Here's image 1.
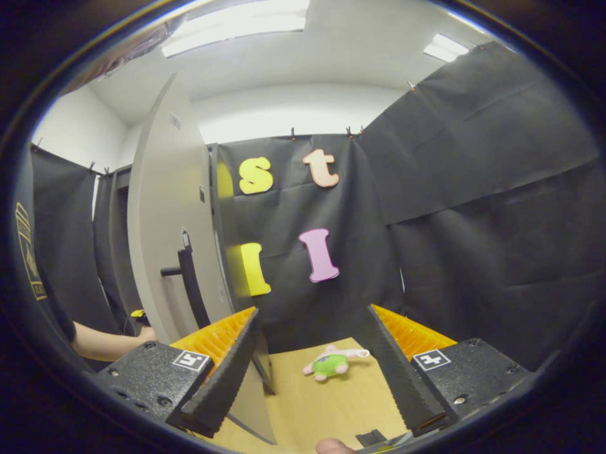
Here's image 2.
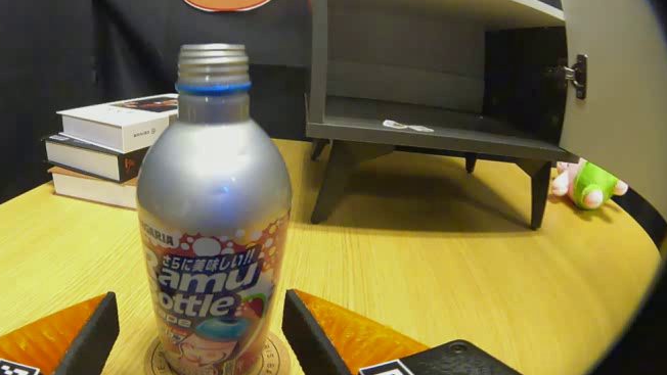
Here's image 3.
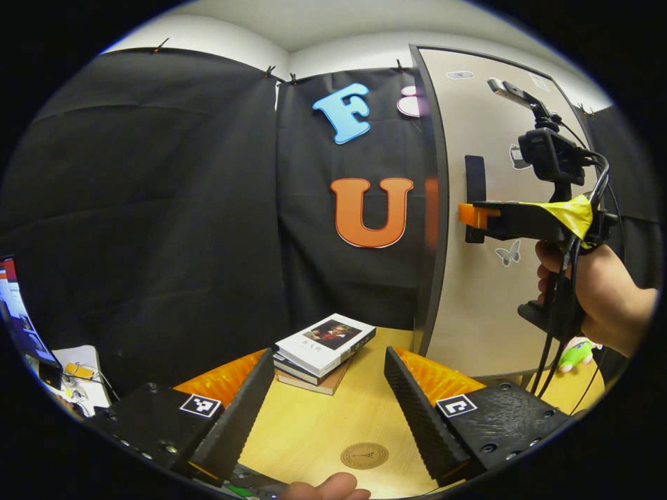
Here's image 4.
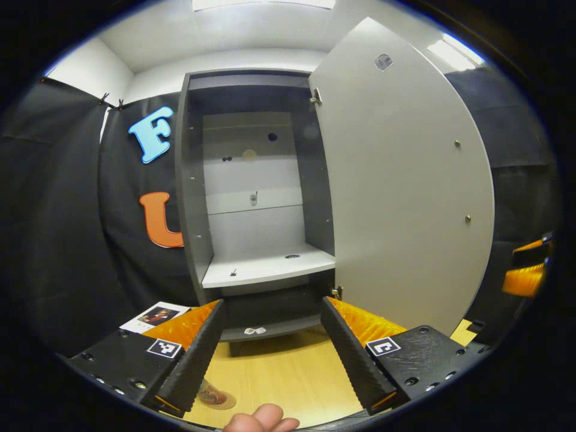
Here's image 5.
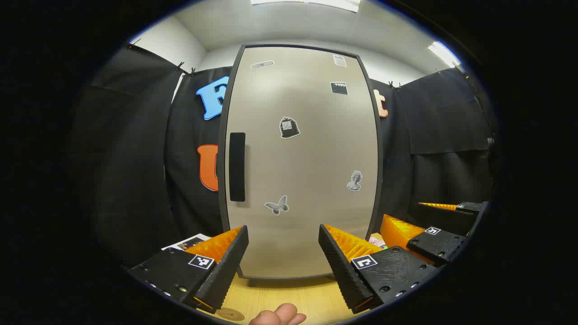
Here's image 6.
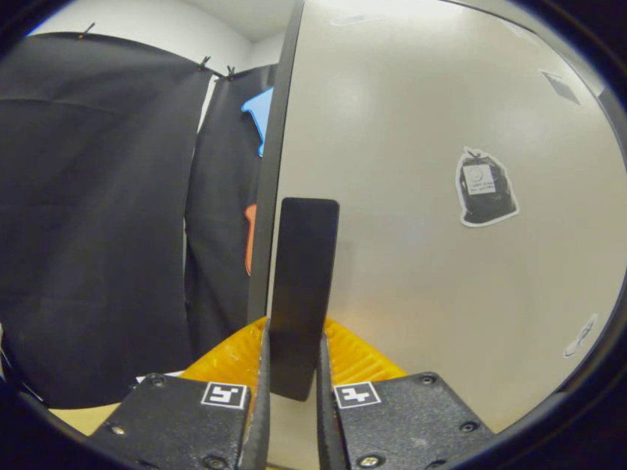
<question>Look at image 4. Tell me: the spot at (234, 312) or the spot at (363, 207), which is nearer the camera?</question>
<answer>spot at (363, 207)</answer>
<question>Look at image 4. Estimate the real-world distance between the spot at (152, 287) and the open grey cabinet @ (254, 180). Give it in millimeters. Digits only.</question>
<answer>787</answer>
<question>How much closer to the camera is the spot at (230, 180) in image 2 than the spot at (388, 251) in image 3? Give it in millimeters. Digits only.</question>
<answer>713</answer>
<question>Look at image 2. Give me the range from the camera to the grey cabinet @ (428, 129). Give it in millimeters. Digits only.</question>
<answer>379</answer>
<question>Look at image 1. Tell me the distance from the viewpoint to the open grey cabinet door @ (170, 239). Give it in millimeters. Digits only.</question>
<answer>208</answer>
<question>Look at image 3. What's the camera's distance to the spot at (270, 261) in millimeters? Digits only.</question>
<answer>888</answer>
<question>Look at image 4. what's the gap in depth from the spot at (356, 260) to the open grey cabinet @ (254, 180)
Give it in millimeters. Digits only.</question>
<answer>275</answer>
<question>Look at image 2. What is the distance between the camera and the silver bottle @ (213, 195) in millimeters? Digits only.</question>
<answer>104</answer>
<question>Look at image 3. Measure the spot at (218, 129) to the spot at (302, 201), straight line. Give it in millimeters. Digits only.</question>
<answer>470</answer>
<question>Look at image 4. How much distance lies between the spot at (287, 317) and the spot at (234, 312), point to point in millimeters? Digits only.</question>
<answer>172</answer>
